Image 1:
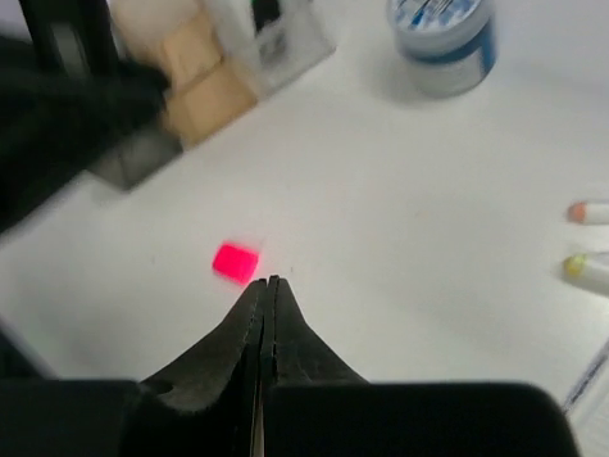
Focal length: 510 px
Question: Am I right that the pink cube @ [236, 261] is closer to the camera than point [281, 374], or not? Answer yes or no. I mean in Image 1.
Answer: No

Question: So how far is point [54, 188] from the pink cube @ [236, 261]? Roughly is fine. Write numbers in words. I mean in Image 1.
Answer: Twenty-two centimetres

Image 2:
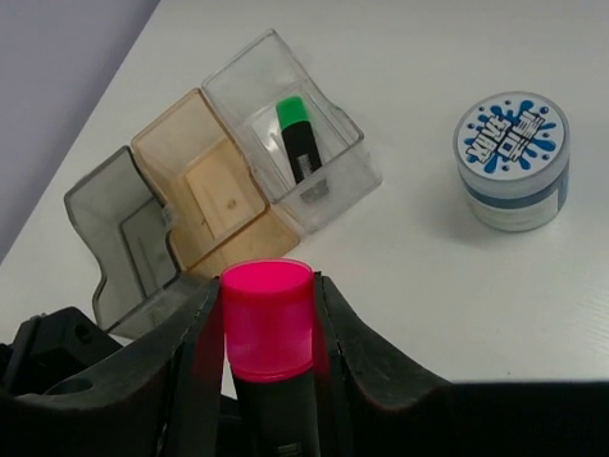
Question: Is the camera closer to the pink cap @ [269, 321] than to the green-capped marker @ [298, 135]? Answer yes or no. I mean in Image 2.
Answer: Yes

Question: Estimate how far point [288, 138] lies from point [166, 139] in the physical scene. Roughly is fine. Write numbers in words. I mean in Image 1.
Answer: Eleven centimetres

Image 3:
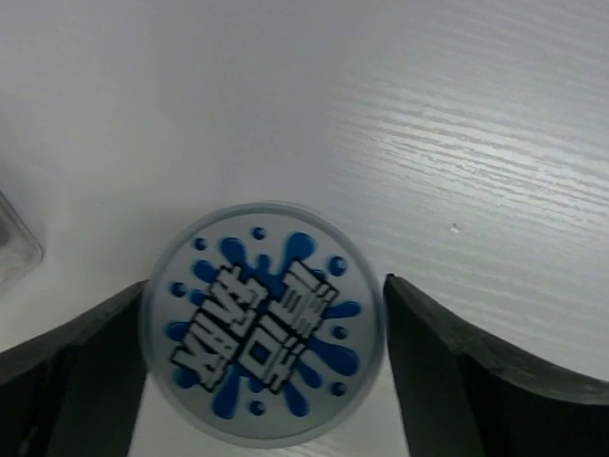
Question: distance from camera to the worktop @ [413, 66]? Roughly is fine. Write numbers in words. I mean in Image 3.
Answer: Nineteen centimetres

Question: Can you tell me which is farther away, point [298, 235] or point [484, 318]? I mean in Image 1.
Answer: Point [298, 235]

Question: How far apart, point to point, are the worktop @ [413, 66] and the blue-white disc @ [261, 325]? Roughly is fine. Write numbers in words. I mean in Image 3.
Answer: Twelve centimetres

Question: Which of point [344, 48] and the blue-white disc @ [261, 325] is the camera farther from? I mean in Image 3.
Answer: Point [344, 48]

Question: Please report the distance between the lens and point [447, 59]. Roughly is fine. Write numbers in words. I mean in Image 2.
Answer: Forty-two centimetres

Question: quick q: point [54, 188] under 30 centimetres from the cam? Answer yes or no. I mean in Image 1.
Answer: Yes

